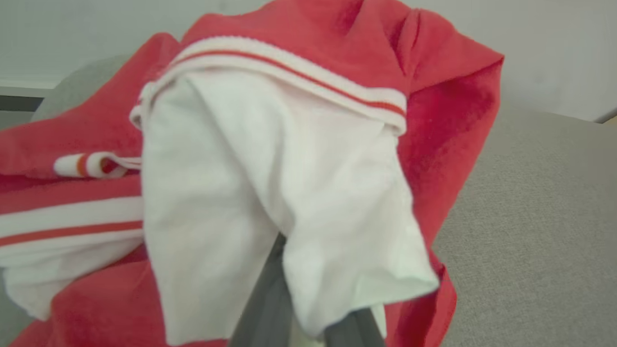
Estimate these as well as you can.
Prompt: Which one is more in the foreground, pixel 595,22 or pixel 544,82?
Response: Pixel 595,22 sits closer.

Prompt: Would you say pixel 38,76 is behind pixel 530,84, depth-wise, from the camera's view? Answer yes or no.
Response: No.

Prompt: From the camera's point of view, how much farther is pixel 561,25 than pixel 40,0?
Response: Estimated 4.2 inches.

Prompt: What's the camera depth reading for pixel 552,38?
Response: I'd say 18.1 inches.

